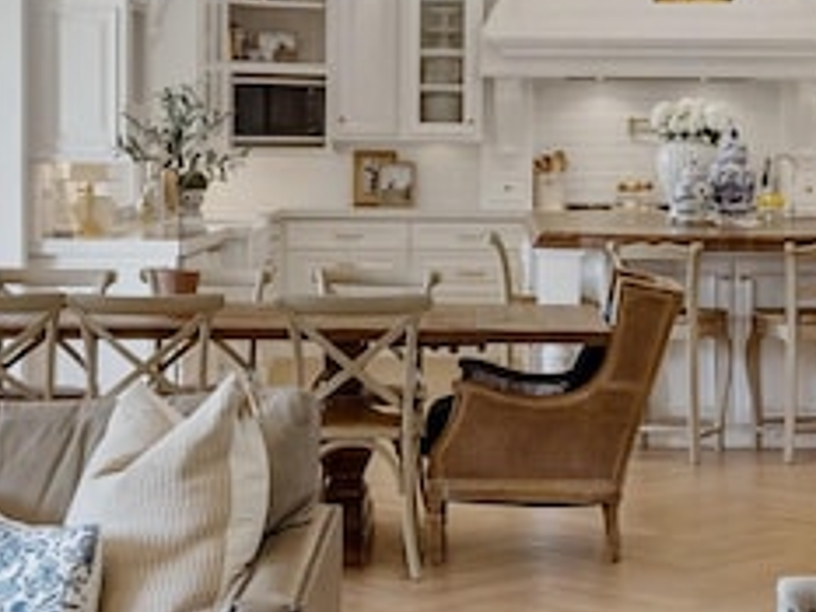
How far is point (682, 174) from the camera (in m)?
8.453
